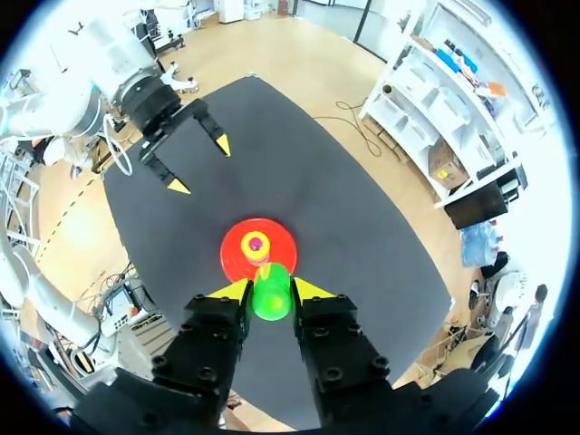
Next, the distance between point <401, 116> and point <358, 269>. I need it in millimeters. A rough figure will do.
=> 1339 mm
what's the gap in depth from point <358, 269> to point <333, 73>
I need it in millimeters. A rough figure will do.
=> 1195 mm
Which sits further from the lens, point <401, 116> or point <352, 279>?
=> point <401, 116>
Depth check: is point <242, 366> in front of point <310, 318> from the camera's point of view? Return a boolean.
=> false
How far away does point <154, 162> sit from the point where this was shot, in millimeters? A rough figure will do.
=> 235 mm
